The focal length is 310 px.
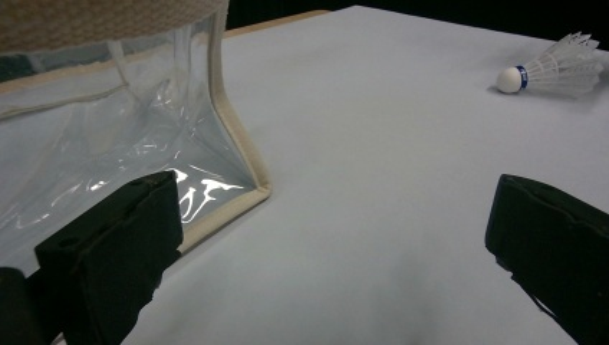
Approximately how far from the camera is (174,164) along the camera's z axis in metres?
0.221

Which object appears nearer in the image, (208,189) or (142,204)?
(142,204)

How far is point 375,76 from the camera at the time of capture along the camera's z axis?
0.357 m

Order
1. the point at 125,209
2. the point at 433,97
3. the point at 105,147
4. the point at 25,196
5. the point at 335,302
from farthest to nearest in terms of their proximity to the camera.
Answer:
the point at 433,97 → the point at 105,147 → the point at 25,196 → the point at 335,302 → the point at 125,209

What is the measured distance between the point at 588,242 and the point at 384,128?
21.1 cm

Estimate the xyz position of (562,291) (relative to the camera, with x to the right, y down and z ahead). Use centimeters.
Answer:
(5.9, 2.7, 7.0)

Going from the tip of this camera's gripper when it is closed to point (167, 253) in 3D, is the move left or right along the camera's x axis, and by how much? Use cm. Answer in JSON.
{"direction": "left", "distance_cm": 4.6}

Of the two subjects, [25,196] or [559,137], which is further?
[559,137]

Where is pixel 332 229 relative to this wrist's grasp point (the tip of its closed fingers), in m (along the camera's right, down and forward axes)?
(0.006, 0.026, 0.067)

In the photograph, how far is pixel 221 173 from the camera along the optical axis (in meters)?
0.212

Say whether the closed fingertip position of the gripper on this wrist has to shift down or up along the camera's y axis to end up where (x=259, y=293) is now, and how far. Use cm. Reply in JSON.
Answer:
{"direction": "down", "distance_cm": 5.2}

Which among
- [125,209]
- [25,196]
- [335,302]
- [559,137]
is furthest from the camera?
[559,137]

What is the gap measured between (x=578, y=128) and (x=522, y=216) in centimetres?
28.0

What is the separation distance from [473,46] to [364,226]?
1.352ft

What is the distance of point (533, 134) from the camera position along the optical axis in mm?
267

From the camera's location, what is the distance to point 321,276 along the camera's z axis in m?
0.156

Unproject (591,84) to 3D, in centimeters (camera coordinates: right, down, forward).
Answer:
(29.5, -9.0, 31.7)

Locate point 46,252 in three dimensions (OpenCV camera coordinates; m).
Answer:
(-0.045, 0.014, 0.054)

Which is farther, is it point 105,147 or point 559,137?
point 559,137

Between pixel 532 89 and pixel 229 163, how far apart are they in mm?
333

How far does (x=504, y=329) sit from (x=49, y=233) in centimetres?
24.2

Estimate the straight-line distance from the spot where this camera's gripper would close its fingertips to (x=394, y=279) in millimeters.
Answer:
73

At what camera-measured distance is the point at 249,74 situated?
0.362 metres

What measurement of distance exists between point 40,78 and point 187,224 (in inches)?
12.33

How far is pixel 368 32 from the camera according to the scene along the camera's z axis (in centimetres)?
50.1

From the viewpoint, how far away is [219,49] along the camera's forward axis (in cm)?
17.0

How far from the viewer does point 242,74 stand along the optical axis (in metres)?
0.362
